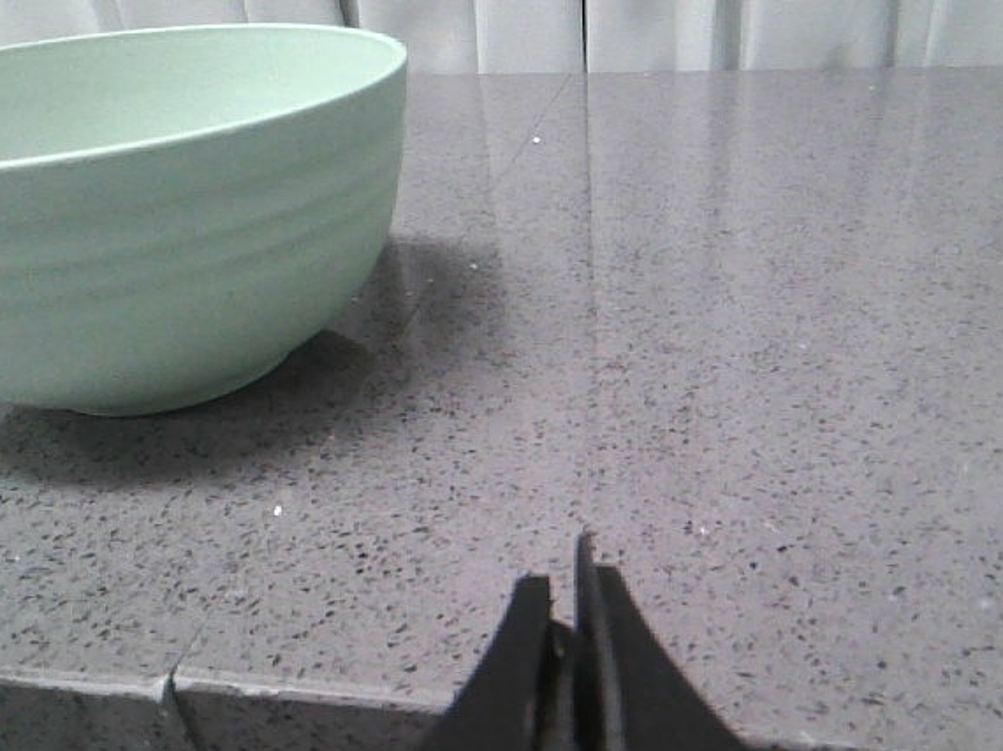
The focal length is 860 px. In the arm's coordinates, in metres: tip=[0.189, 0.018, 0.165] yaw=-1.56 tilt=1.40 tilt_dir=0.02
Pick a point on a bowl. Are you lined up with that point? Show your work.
Bowl: at (173, 231)
Going straight down, the gripper lands: below the image
Error right in the image ≈ -0.094 m
Error up in the image ≈ 0.120 m
Image right, in the arm's axes = (cos(yaw), sin(yaw)) = (cos(-1.56), sin(-1.56)) = (0.011, -1.000)
Image up, in the arm's axes = (-sin(yaw), cos(yaw)) = (1.000, 0.011)
Move = error right · image right + error up · image up = -0.094 · (0.011, -1.000) + 0.120 · (1.000, 0.011) = (0.119, 0.095) m
New position = tip + move = (0.189, 0.018) + (0.119, 0.095) = (0.308, 0.113) m
Length of the move = √(0.119² + 0.095²) = 0.152 m
Lined up (within 0.02 m)? 0.152 ≥ 0.02, so no
